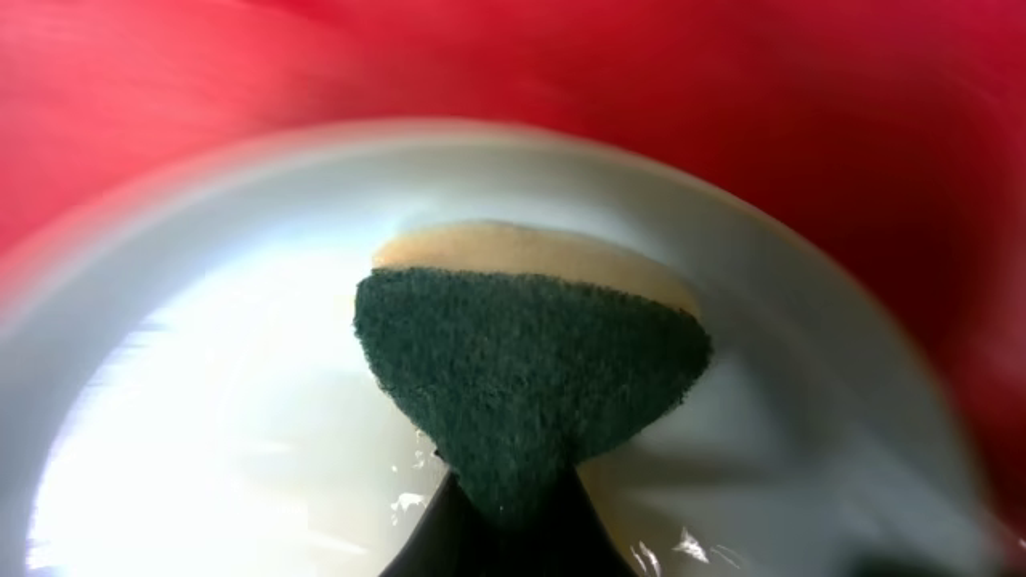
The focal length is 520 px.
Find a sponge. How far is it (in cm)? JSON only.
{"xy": [533, 335], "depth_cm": 8.1}
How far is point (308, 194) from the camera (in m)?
0.086
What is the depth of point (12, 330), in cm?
8.8
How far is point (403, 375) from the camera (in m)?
0.082
